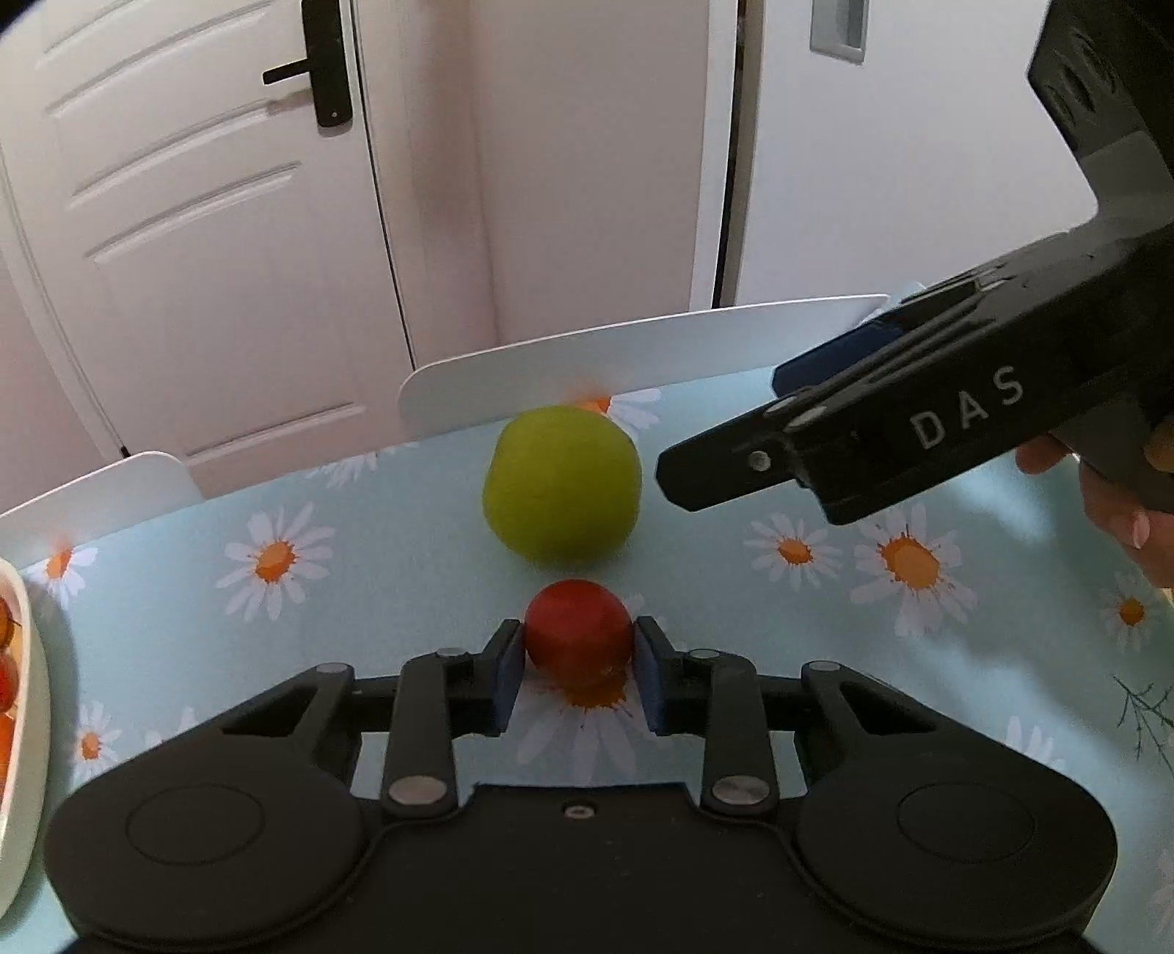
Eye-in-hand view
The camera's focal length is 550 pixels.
(1) How broad is the green apple?
[A] 2.3 cm
[B] 1.1 cm
[C] 0.5 cm
[D] 4.8 cm
Solution: D
(2) How long would a straight line from the small red fruit at pixel (x=577, y=627) to the daisy-print cloth at pixel (x=980, y=594) be?
[A] 36.5 cm
[B] 16.7 cm
Solution: B
(3) Report the depth value at the small red fruit at pixel (x=577, y=627).
[A] 28.2 cm
[B] 7.2 cm
[C] 14.2 cm
Solution: C
